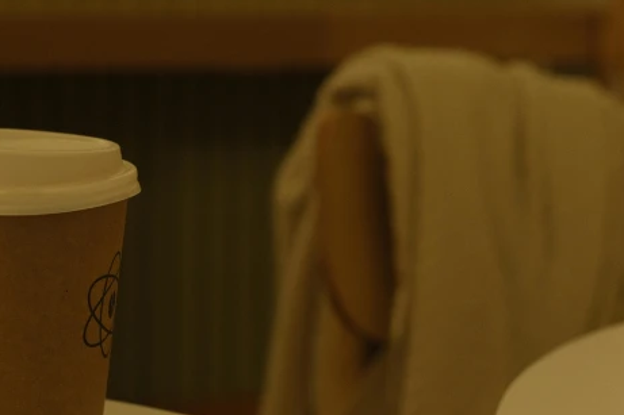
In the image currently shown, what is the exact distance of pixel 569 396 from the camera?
668 mm

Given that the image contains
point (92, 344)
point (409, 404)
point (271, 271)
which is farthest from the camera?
point (271, 271)

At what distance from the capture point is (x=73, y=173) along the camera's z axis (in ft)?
1.68

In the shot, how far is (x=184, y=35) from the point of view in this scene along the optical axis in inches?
87.8

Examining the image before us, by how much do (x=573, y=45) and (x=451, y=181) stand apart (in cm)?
122

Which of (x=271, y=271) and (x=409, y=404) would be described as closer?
(x=409, y=404)

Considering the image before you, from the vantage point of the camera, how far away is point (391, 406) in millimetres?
1330

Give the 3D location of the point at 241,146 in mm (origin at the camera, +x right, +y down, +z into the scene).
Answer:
(-145, -125, 2660)

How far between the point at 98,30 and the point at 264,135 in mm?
568

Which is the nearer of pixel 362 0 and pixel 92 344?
pixel 92 344

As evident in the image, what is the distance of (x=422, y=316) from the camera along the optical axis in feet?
4.13

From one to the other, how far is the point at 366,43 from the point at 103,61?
47 centimetres

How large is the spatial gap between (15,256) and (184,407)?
2287 mm

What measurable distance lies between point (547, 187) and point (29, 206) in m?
0.94

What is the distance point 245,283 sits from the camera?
2734mm

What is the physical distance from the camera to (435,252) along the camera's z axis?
1271mm

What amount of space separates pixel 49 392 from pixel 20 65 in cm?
172

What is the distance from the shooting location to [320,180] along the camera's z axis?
1.28 metres

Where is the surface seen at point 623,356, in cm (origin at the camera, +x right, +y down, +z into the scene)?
(18, 8, 74)

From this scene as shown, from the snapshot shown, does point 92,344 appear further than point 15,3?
No

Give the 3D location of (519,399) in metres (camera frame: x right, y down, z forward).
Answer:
(0.10, 0.10, 0.66)

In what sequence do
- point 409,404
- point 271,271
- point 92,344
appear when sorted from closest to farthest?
point 92,344 → point 409,404 → point 271,271

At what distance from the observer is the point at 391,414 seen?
133 cm
